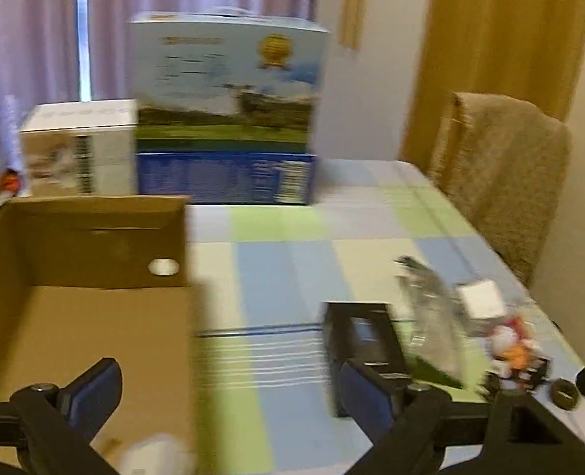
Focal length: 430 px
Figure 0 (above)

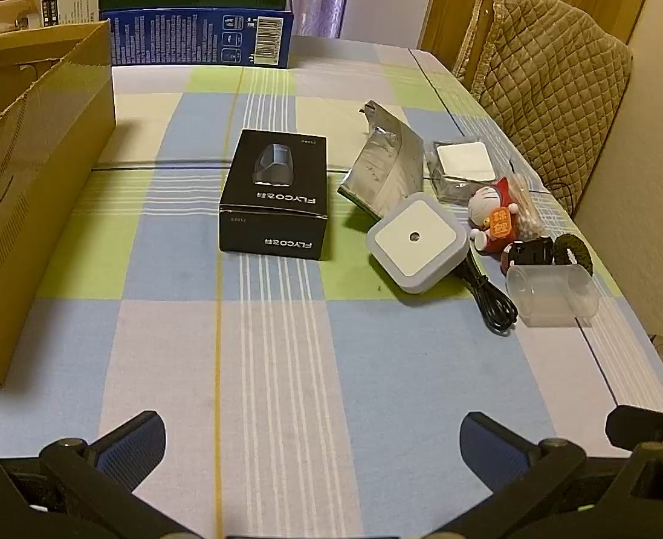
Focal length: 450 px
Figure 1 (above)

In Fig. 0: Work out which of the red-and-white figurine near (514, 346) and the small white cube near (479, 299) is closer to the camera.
The red-and-white figurine sits closer.
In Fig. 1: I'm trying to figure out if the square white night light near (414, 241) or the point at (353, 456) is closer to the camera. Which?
It looks like the point at (353, 456) is nearer.
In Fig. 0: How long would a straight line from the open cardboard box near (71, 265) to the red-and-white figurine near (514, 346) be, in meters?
About 0.540 m.
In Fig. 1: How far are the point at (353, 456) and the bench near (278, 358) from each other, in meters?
That's roughly 0.079 m.
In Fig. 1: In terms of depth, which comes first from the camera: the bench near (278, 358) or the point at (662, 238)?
The bench near (278, 358), I think.
